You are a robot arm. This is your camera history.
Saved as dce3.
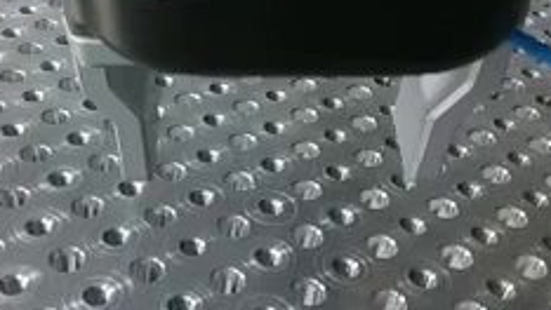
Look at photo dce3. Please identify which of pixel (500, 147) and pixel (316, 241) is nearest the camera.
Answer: pixel (316, 241)
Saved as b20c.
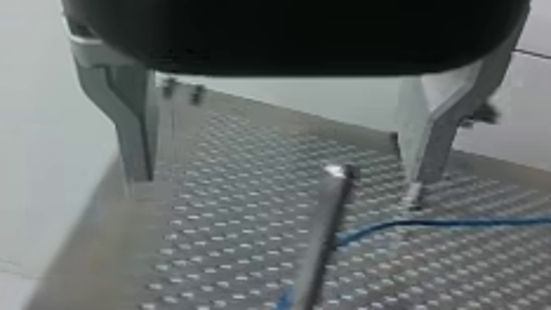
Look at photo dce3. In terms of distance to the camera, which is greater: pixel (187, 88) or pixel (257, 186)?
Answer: I think pixel (187, 88).
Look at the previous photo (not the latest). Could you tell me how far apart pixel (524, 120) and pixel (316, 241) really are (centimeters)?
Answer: 10.5 centimetres
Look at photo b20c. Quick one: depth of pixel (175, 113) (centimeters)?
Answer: Around 67.7 centimetres.
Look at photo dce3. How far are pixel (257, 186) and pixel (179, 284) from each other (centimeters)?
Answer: Around 4.5 centimetres, point to point.
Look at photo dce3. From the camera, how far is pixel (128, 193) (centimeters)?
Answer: It's about 20.1 centimetres away.
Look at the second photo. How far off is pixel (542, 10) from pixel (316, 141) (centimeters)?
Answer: Somewhere around 79.3 centimetres.
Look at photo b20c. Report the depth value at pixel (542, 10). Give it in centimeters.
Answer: Pixel (542, 10) sits about 131.6 centimetres away.
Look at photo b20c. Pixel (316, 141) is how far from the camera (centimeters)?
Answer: I'd estimate 70.3 centimetres.
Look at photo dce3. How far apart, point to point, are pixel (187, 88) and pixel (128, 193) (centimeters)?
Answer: About 5.8 centimetres, straight-line.
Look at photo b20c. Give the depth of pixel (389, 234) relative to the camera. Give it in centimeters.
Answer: Close to 56.9 centimetres.
